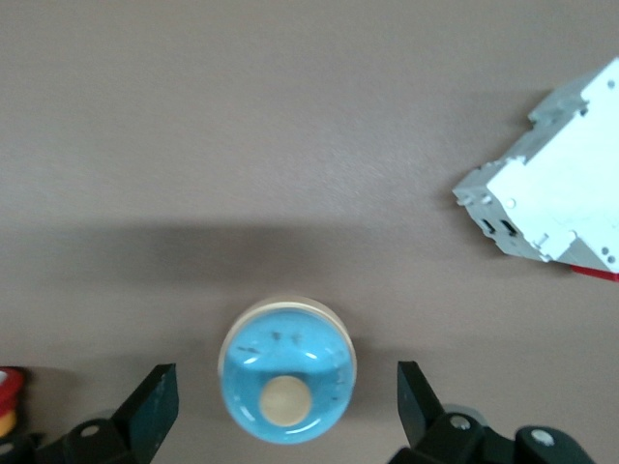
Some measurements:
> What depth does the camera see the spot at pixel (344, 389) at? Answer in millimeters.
About 156 millimeters
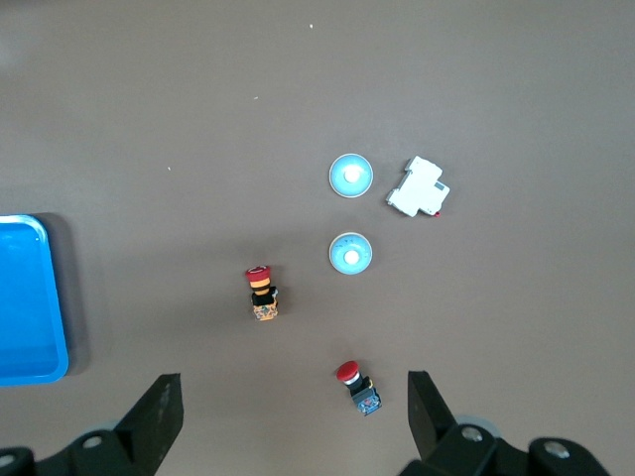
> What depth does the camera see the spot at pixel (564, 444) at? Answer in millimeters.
About 95 millimeters
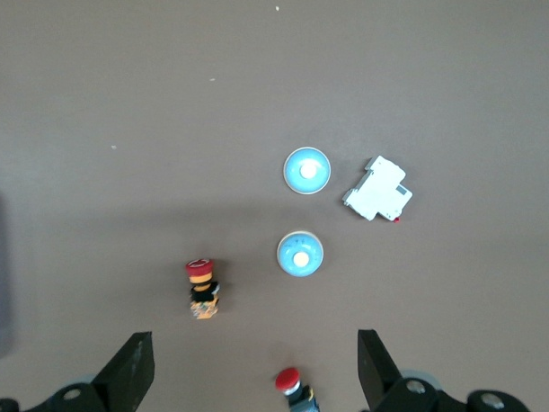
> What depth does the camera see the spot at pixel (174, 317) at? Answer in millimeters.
About 508 millimeters
